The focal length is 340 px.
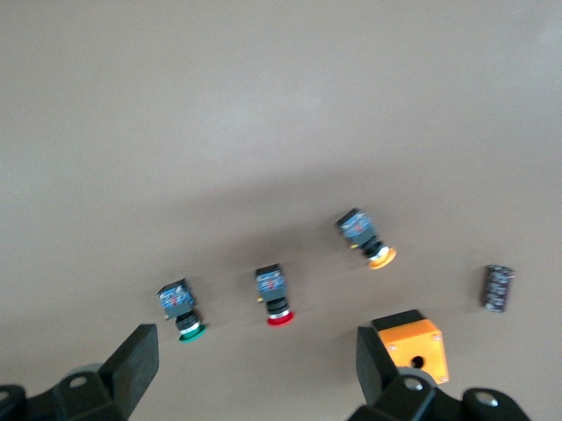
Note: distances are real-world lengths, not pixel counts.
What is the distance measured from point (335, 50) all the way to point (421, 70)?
114 mm

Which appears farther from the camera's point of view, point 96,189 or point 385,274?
point 385,274

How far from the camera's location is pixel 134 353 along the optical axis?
126 millimetres

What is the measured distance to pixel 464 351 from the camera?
1.687ft

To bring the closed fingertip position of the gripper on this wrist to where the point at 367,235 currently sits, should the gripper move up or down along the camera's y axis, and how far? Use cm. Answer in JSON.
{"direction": "up", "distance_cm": 2.9}

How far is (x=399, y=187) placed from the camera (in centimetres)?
45.9

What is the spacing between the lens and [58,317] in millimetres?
469

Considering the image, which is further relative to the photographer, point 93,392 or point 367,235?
point 367,235

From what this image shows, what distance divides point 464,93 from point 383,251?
9.16 inches

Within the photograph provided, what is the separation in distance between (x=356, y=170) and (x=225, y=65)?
21.3 cm

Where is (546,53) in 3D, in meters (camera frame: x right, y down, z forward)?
(0.341, -0.206, 0.436)

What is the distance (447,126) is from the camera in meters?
0.447

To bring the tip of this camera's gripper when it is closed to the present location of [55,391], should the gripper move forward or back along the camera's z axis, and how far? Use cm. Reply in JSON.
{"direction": "back", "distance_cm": 6.1}

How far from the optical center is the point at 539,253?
0.489 metres

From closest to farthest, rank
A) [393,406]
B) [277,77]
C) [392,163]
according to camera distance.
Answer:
[393,406]
[277,77]
[392,163]

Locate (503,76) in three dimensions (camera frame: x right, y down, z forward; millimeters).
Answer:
(287, -177, 439)

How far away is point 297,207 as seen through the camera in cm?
45.7

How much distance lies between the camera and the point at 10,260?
45.1cm

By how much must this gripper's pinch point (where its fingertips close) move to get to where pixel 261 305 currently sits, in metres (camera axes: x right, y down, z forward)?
(-0.020, 0.073, 0.318)

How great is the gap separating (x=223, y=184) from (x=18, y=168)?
26.2 cm

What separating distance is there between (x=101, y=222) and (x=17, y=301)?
166 millimetres

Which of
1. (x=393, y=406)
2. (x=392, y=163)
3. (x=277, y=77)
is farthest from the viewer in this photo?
(x=392, y=163)

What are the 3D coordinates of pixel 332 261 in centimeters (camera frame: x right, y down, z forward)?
(6.9, 7.0, 47.4)

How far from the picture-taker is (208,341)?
48.8 cm

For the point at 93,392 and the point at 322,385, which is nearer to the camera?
the point at 93,392

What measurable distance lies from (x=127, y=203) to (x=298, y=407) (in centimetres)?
39.2

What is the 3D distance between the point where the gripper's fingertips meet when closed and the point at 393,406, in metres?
0.080
